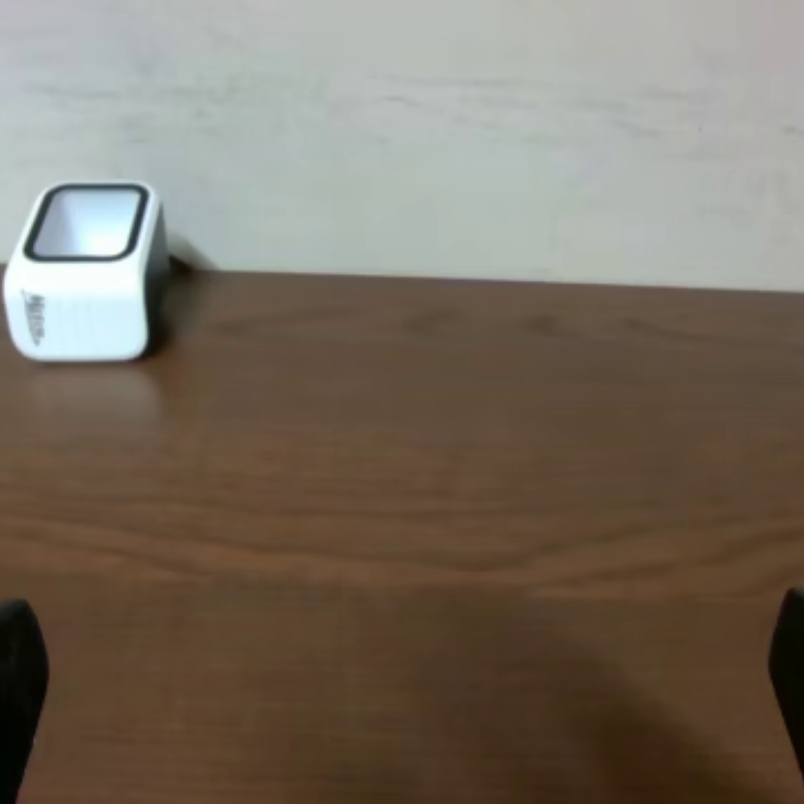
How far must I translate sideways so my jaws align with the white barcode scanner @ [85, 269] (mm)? To be in line with the white barcode scanner @ [85, 269], the fingertips should slide 196 mm to the left.
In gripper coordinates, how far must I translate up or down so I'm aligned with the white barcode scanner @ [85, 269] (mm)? The TCP, moving up or down in the gripper's frame to center on the white barcode scanner @ [85, 269], needs to go 42 mm down.
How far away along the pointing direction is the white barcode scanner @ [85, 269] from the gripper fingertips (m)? Along the tool axis, the white barcode scanner @ [85, 269] sits beyond the tool tip by 0.370 m.
